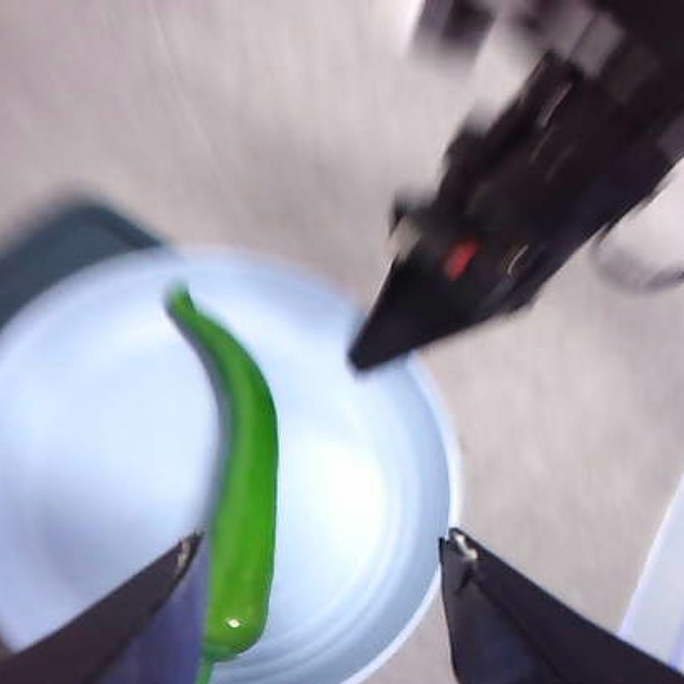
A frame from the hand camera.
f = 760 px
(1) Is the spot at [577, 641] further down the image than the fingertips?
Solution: Yes.
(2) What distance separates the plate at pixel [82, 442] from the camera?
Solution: 379 mm.
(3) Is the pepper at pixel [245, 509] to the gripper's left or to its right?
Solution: Left.
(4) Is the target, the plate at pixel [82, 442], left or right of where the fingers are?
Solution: Left.
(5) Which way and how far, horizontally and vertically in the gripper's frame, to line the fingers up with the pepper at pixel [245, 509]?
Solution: 36 mm to the left and 92 mm down.
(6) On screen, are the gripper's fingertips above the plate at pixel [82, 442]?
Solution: No.
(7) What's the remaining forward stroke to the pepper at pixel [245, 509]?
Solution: 186 mm.
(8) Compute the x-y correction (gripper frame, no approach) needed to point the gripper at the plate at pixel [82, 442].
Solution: 122 mm to the left and 80 mm down.
